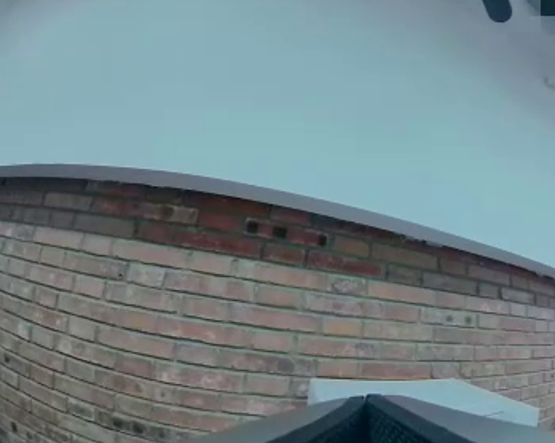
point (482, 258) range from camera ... 65.3 centimetres.
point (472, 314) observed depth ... 58.1 centimetres.
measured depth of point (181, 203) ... 72.6 centimetres.
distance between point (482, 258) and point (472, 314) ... 21.9 centimetres.
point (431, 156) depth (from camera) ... 63.5 centimetres.
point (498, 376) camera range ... 48.8 centimetres.
